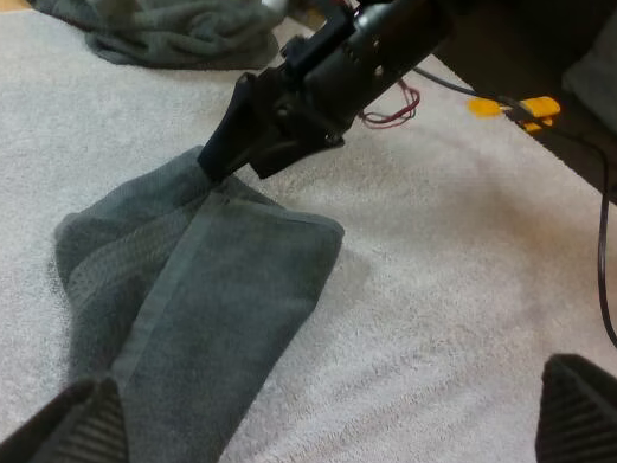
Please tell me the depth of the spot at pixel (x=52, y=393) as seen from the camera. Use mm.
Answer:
427
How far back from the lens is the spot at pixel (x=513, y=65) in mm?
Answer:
1370
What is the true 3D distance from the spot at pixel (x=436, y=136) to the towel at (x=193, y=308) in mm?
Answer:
354
